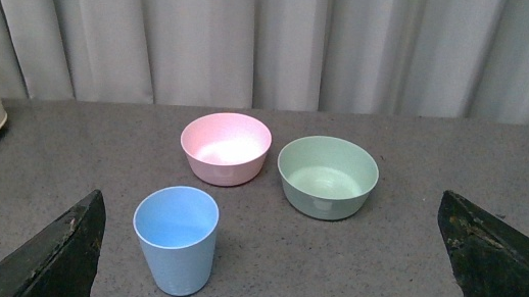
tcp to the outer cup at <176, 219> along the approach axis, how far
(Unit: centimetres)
About 22.4 cm, forward only.
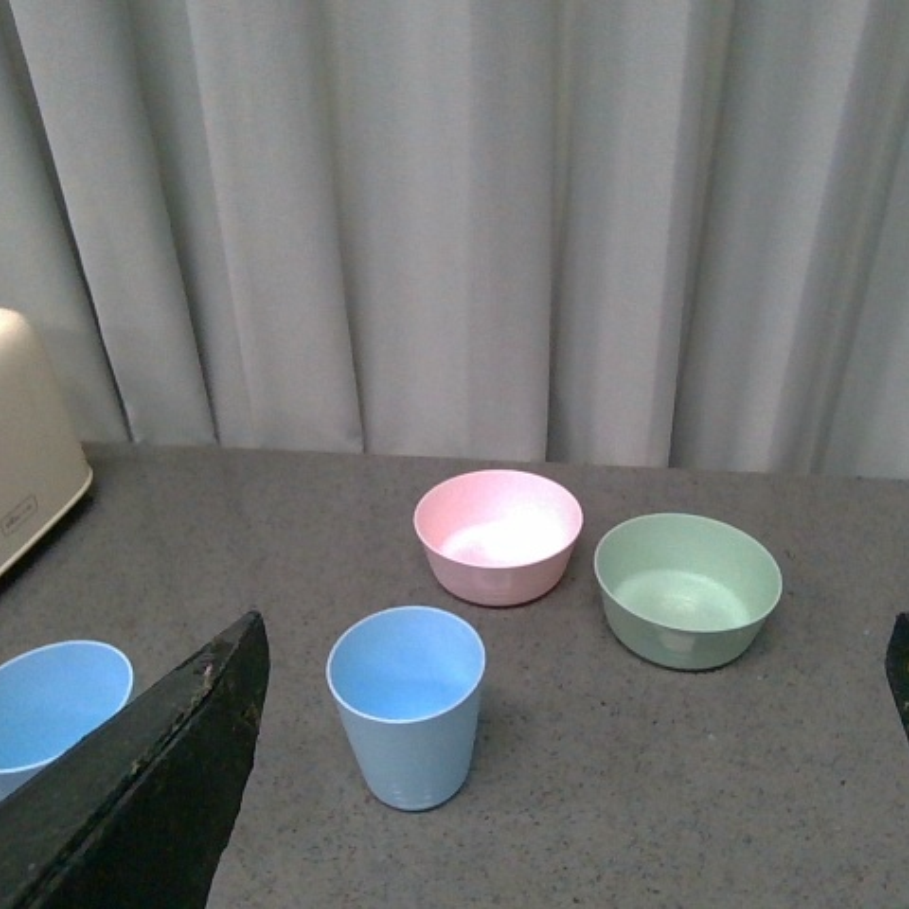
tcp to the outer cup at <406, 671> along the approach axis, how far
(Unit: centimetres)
About 22.2 cm, forward only.
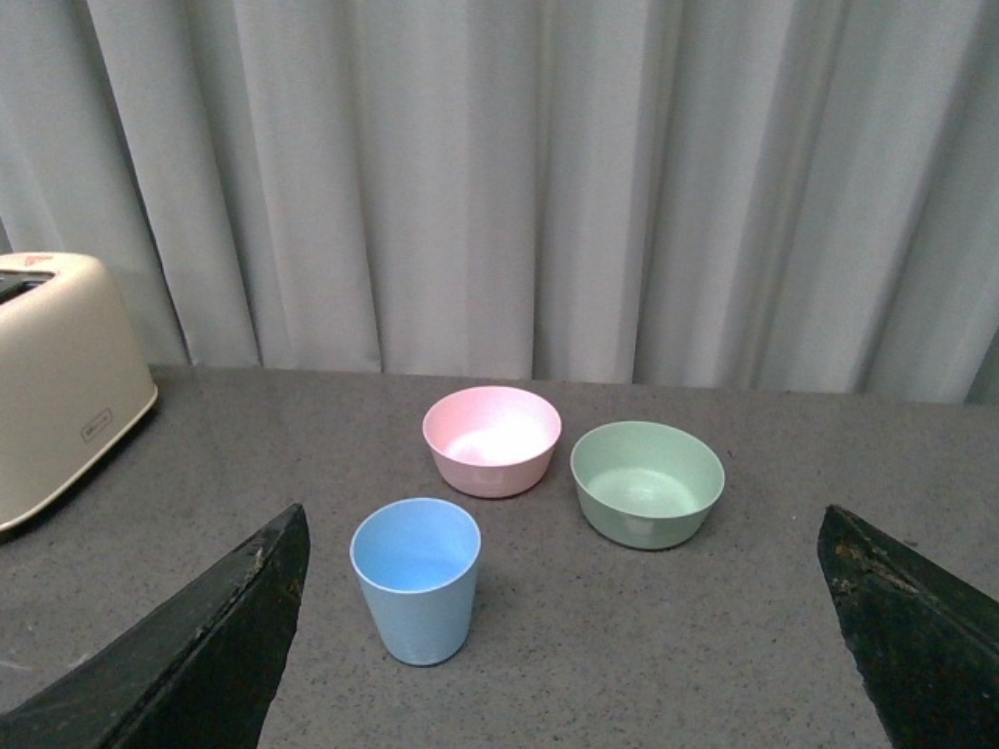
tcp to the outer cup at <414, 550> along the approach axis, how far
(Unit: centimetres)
About 22.4 cm, forward only.
